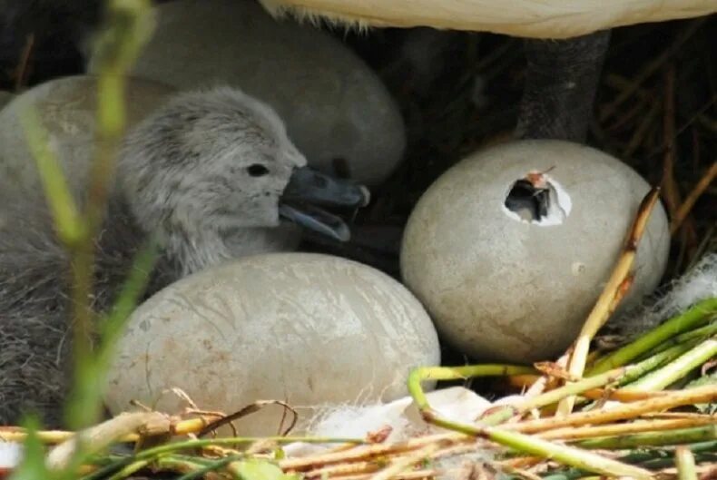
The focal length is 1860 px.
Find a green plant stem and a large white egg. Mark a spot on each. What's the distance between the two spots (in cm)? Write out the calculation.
Green plant stem: at (508, 412), depth ≈ 58.4 cm
Large white egg: at (272, 337), depth ≈ 61.7 cm
Offset in the image plane ≈ 7.9 cm
Depth offset = 61.7 - 58.4 = 3.3 cm
Straight-line distance = √(offset in the image plane² + depth offset²) = √(7.9² + 3.3²) = 8.6 cm
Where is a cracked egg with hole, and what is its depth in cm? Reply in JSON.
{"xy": [526, 247], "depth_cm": 65.1}
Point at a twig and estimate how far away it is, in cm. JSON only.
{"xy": [608, 295], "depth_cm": 65.0}
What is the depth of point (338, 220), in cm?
71.1
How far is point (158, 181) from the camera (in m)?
0.708
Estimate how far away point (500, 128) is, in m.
0.839
